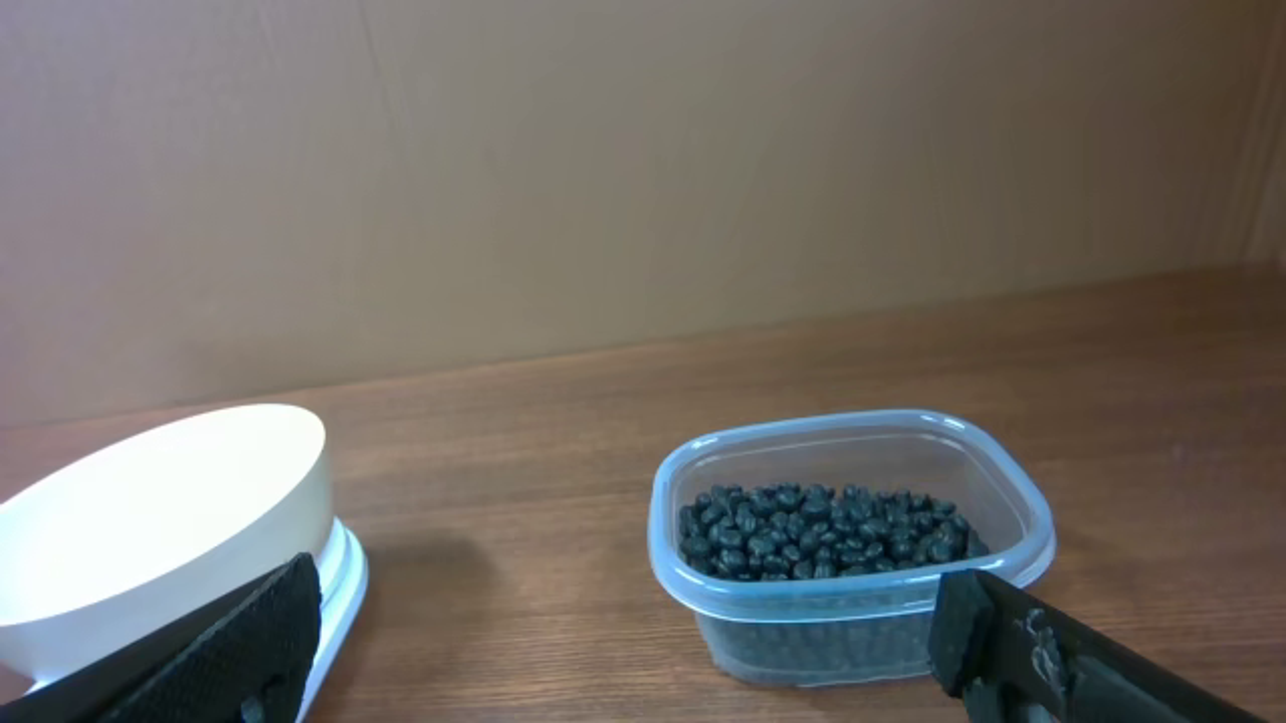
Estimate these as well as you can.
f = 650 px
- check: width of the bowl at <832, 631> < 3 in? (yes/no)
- No.
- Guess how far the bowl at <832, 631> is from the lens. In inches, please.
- Roughly 9.9 in.
